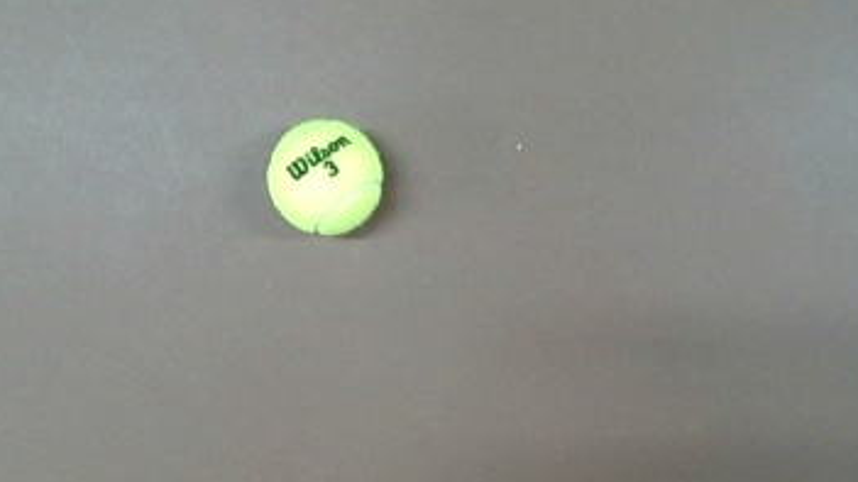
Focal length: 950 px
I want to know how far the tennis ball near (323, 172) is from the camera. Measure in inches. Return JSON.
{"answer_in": 21.5}
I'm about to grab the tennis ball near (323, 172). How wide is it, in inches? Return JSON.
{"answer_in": 2.6}
